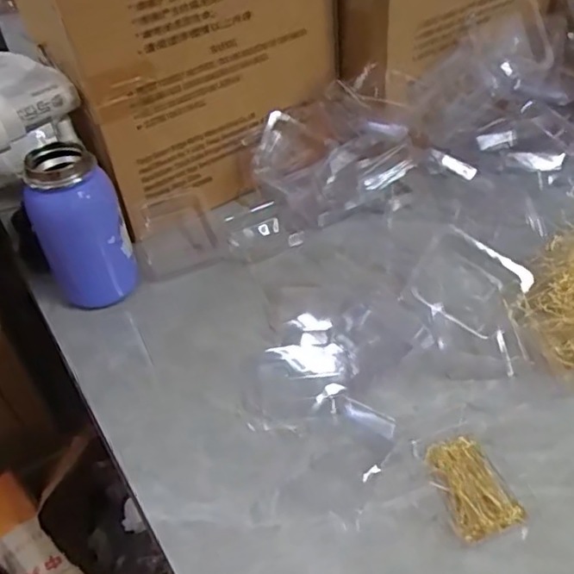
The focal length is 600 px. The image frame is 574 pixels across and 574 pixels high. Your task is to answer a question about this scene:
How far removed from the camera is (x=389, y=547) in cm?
38.4

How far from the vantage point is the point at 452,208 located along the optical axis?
638 millimetres

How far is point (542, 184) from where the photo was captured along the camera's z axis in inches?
24.46

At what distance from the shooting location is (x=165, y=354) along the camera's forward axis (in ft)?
1.71

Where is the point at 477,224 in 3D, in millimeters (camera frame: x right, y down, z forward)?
(203, -66, 634)

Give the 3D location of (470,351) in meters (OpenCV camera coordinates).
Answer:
(0.148, 0.052, 0.483)

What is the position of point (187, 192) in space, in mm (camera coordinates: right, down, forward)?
(-105, -99, 627)

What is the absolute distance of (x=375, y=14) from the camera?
60.6 centimetres

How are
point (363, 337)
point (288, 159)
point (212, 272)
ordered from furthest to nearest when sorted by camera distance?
point (288, 159)
point (212, 272)
point (363, 337)

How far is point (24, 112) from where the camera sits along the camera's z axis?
1.672 ft

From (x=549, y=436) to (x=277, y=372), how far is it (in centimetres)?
21.0

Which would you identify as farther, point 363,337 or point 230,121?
point 230,121

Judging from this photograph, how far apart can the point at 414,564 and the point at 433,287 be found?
0.762 ft

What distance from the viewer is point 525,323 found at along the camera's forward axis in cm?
48.9

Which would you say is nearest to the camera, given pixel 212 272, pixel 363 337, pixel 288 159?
pixel 363 337

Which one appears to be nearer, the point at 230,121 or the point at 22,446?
the point at 230,121

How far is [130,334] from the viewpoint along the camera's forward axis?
538mm

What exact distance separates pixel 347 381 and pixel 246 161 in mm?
296

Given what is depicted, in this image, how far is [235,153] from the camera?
652mm

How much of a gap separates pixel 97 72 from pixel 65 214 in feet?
0.42

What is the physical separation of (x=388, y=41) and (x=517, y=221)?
0.23 meters

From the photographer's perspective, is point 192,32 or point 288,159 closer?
point 192,32

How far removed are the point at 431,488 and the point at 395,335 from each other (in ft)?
0.44
